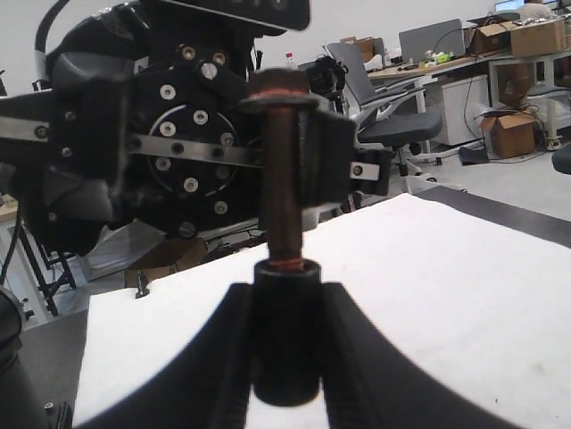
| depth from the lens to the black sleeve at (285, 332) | 4.1 inches. |
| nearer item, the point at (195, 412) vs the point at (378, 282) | The point at (195, 412). |
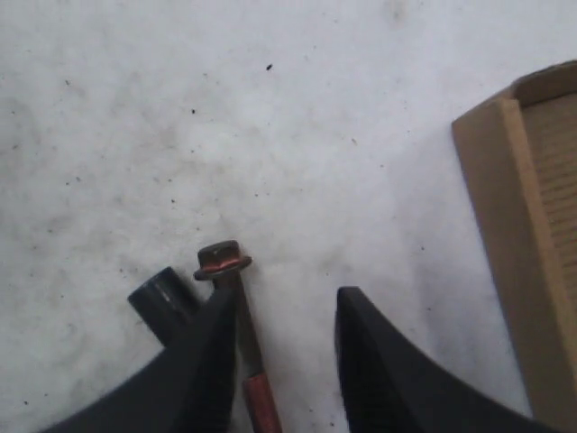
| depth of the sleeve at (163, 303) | 5.8 inches. |
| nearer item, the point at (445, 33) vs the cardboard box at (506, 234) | The cardboard box at (506, 234). |
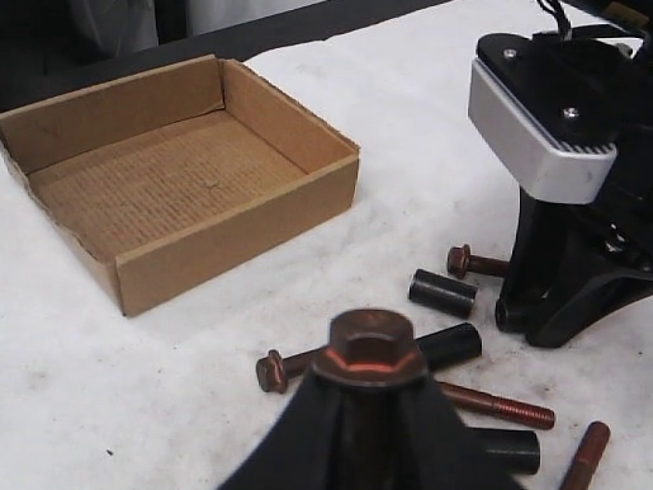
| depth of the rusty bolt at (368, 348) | 4.1 inches. |
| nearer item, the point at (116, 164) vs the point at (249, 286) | The point at (249, 286). |
